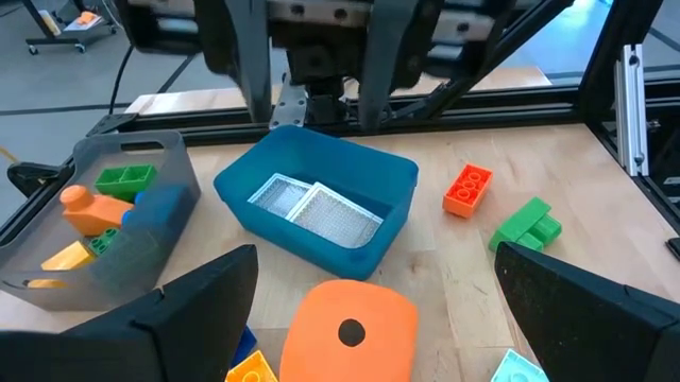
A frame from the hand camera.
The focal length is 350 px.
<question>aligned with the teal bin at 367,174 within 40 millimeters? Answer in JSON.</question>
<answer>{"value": false}</answer>
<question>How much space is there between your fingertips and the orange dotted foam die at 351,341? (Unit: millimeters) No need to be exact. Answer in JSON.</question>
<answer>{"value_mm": 125}</answer>
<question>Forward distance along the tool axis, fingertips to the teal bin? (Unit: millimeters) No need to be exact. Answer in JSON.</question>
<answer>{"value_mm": 276}</answer>
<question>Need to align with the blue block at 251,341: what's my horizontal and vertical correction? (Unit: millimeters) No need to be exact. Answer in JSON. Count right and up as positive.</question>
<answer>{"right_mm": -88, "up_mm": -161}</answer>
